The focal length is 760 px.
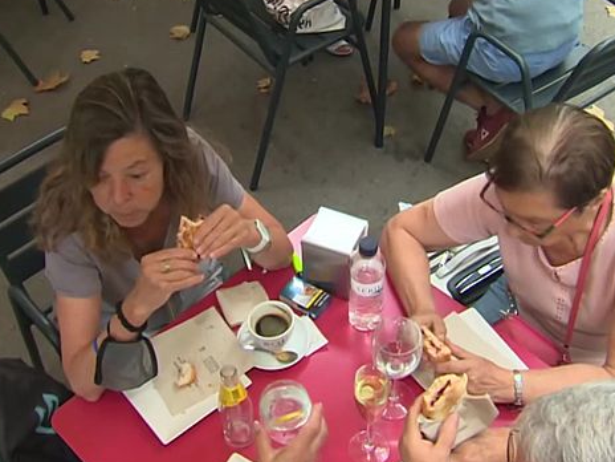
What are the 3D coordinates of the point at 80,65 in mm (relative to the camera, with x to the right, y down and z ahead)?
(-1265, -919, 4210)

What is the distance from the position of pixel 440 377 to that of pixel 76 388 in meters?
0.81

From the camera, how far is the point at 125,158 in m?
1.71

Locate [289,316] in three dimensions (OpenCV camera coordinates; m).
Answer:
(-0.04, 0.20, 1.75)

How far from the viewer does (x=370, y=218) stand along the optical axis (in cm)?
338

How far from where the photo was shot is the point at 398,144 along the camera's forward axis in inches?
146

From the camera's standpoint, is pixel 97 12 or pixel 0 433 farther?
pixel 97 12

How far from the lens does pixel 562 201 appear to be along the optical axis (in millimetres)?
1573

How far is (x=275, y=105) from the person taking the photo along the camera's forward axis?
3272 mm

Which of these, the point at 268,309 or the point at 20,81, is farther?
the point at 20,81

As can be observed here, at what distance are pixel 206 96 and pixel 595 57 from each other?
6.70 feet

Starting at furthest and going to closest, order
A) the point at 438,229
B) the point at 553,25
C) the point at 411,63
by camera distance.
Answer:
the point at 411,63
the point at 553,25
the point at 438,229

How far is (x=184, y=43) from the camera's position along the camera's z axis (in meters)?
4.29

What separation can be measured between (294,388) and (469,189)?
692mm

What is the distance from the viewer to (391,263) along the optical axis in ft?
6.33

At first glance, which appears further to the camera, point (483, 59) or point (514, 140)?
point (483, 59)

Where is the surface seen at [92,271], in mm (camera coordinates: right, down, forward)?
(-527, 99, 1857)

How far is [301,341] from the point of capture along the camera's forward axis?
173 cm

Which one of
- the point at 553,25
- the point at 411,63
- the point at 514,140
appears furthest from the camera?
the point at 411,63

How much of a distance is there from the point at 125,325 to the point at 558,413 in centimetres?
96

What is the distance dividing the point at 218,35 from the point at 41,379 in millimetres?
2741

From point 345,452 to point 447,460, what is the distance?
0.25 meters

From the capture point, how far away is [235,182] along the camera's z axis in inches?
82.9
